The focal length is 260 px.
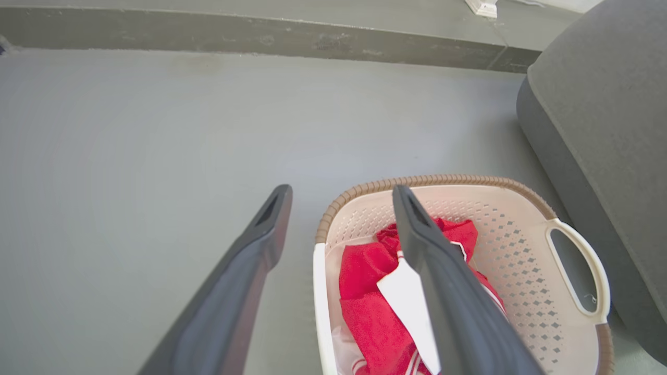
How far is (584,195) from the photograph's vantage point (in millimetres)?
386

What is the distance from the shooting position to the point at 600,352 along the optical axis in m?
0.225

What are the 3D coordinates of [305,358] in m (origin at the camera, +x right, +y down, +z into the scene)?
(-0.032, 0.212, 0.298)

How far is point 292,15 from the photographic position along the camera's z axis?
0.466 m

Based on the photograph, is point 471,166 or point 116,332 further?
point 471,166

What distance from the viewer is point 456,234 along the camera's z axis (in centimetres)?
34.4

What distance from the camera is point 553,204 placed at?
46.7 cm

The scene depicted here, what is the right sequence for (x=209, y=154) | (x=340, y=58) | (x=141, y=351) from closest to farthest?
1. (x=141, y=351)
2. (x=209, y=154)
3. (x=340, y=58)

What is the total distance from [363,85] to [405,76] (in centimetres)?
11.3

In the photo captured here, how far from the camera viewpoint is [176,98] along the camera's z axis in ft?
1.390

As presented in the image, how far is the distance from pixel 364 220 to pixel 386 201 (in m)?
0.038

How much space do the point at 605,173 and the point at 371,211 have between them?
0.362 m

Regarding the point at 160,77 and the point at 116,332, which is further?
the point at 160,77

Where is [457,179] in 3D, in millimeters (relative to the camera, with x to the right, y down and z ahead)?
(135, 0, 276)

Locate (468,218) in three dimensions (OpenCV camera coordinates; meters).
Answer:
(0.189, 0.054, 0.354)

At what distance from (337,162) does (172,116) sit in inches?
10.93

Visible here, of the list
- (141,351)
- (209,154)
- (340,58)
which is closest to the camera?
(141,351)

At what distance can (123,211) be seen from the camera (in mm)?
331

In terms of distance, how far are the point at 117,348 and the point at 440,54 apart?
0.741 metres

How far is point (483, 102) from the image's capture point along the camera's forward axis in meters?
0.581

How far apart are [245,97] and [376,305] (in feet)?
1.288

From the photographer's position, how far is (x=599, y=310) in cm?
23.7

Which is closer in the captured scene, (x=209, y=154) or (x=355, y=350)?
(x=355, y=350)
